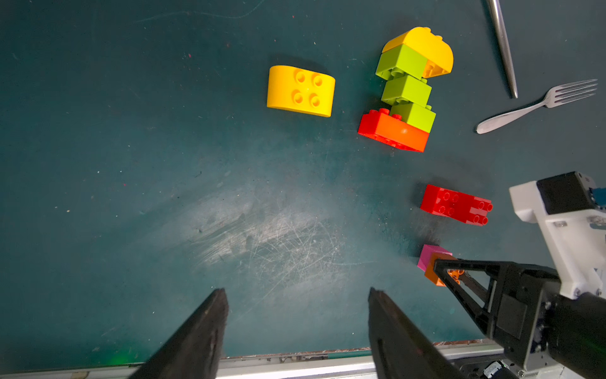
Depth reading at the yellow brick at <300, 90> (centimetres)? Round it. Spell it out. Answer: Eighteen centimetres.
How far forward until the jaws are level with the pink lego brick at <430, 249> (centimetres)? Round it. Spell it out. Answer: Fifteen centimetres.
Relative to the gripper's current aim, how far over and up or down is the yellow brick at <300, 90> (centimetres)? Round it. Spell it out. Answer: Zero centimetres right, seven centimetres up.
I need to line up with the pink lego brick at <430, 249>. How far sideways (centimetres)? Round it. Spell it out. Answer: Seventeen centimetres right.
